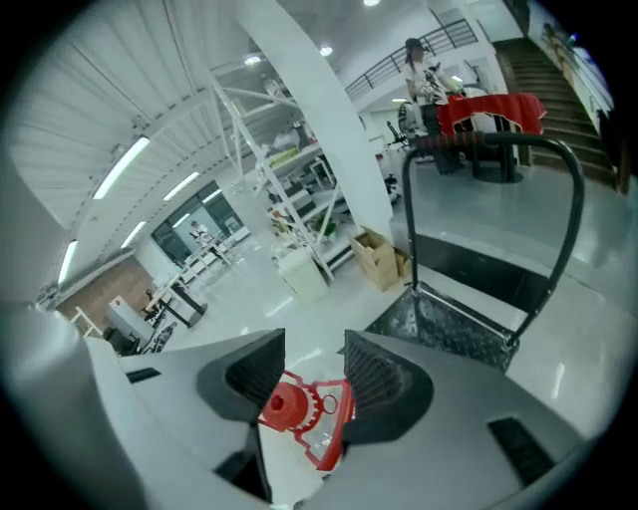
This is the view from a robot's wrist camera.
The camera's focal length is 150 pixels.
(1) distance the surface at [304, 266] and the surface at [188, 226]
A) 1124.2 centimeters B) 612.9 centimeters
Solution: B
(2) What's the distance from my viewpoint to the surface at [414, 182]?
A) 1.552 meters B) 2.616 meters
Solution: A
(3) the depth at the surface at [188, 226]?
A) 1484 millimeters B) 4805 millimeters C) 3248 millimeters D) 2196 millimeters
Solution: B
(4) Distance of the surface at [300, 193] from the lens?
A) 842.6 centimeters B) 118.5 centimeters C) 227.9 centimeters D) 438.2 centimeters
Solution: B
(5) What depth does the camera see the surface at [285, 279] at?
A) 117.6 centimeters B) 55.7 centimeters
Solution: A
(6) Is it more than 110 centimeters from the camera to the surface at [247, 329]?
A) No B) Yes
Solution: B
